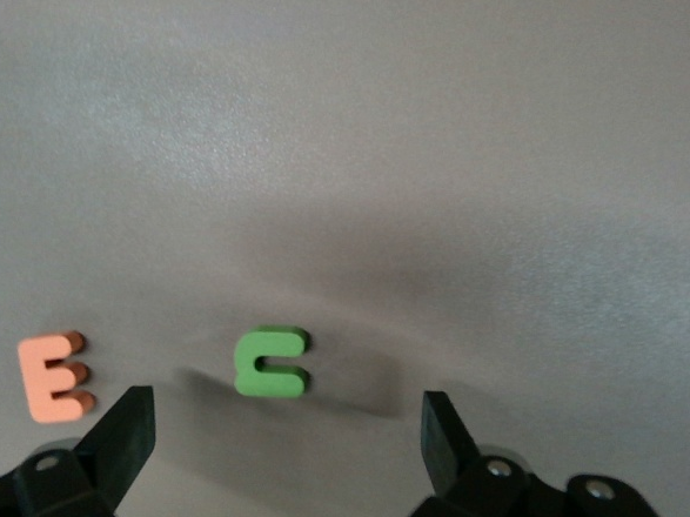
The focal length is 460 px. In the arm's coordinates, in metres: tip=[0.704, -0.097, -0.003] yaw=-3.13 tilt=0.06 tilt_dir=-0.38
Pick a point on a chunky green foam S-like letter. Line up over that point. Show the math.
Chunky green foam S-like letter: pixel (258, 378)
Where the gripper would land: (288, 412)
Offset right in the image ≈ -0.010 m
Offset up in the image ≈ 0.015 m
Image right, in the arm's axes = (cos(yaw), sin(yaw)) = (cos(-3.13), sin(-3.13)) = (-1.000, -0.012)
Image up, in the arm's axes = (-sin(yaw), cos(yaw)) = (0.012, -1.000)
Move = offset right × image right + offset up × image up = -0.010 × (-1.000, -0.012) + 0.015 × (0.012, -1.000) = (0.010, -0.015) m
New position = tip + move = (0.704, -0.097) + (0.010, -0.015) = (0.714, -0.112) m
Distance to move = √(0.010² + (-0.015)²) = 0.018 m
Lined up to begin with (within 0.02 m)? 0.018 < 0.02, so yes
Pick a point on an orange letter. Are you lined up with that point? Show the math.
Orange letter: pixel (48, 376)
Where the gripper would land: (288, 412)
Offset right in the image ≈ -0.086 m
Offset up in the image ≈ 0.015 m
Image right, in the arm's axes = (cos(yaw), sin(yaw)) = (cos(-3.13), sin(-3.13)) = (-1.000, -0.012)
Image up, in the arm's axes = (-sin(yaw), cos(yaw)) = (0.012, -1.000)
Move = offset right × image right + offset up × image up = -0.086 × (-1.000, -0.012) + 0.015 × (0.012, -1.000) = (0.086, -0.014) m
New position = tip + move = (0.704, -0.097) + (0.086, -0.014) = (0.790, -0.111) m
Distance to move = √(0.086² + (-0.014)²) = 0.087 m
Lined up (within 0.02 m)? 0.087 ≥ 0.02, so no
